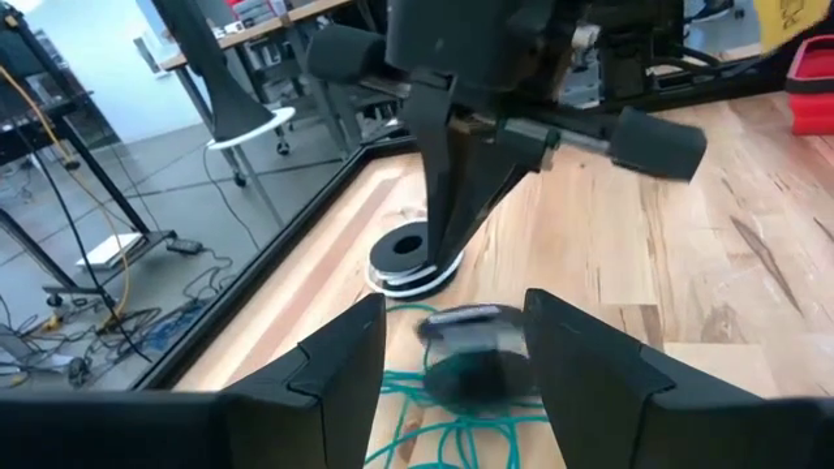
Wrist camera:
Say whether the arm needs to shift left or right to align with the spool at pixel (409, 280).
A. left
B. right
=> A
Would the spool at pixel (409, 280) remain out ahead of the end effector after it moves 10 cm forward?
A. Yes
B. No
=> A
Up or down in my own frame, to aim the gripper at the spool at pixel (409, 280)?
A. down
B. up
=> A
